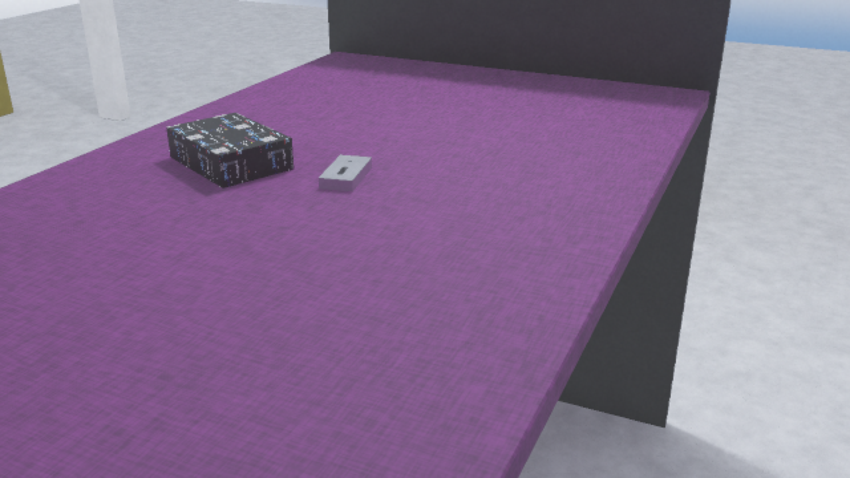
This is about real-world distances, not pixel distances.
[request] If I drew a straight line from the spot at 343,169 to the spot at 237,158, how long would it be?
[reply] 128 mm
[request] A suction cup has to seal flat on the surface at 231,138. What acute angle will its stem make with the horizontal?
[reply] 90 degrees
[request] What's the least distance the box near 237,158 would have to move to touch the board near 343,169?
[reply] 53 mm
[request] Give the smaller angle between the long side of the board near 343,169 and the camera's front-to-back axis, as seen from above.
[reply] 13 degrees
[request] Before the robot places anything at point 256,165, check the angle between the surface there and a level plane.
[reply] 90 degrees
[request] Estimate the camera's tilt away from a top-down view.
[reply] 65 degrees
